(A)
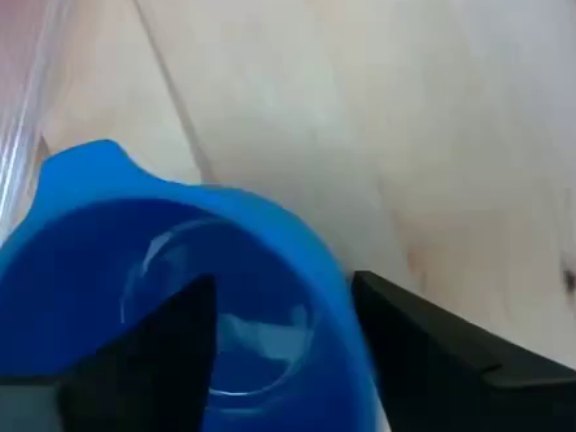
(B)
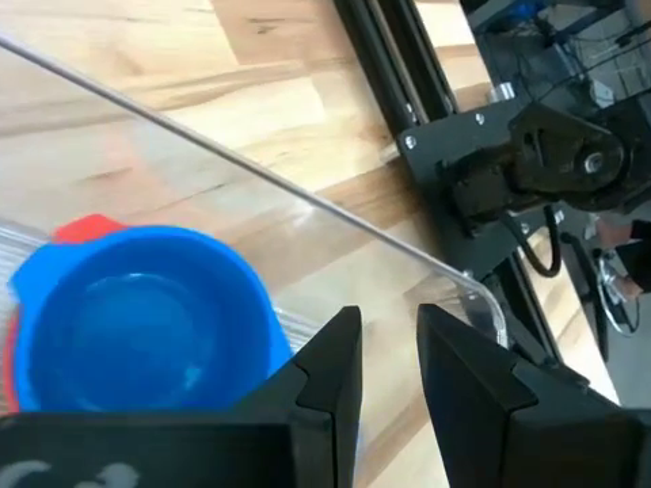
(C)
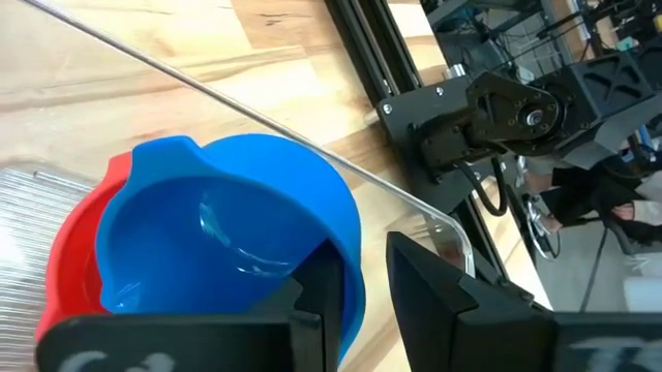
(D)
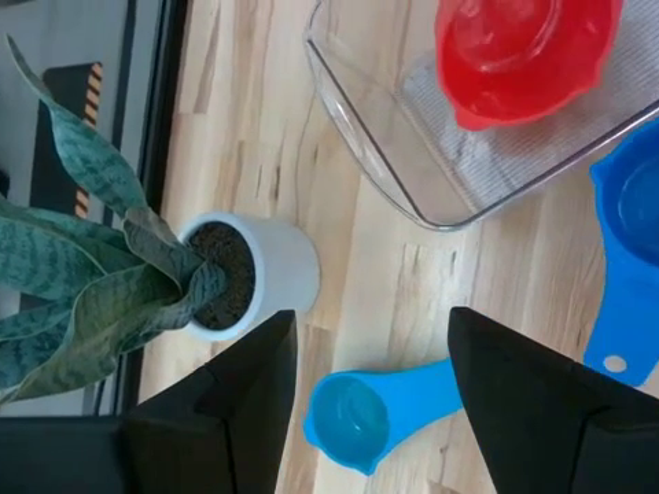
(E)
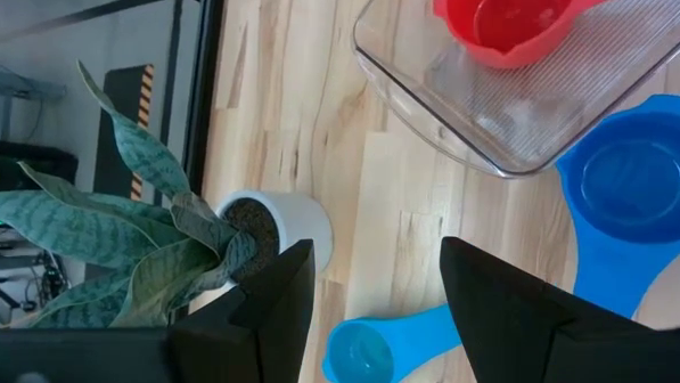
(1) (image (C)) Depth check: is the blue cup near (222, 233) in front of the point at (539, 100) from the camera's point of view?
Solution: Yes.
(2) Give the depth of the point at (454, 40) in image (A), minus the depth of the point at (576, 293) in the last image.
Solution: -12.5 centimeters.
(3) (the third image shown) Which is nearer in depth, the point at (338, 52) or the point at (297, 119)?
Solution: The point at (297, 119).
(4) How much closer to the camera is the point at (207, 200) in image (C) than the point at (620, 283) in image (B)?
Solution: 193.1 centimeters.
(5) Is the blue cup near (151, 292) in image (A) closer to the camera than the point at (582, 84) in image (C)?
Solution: Yes.
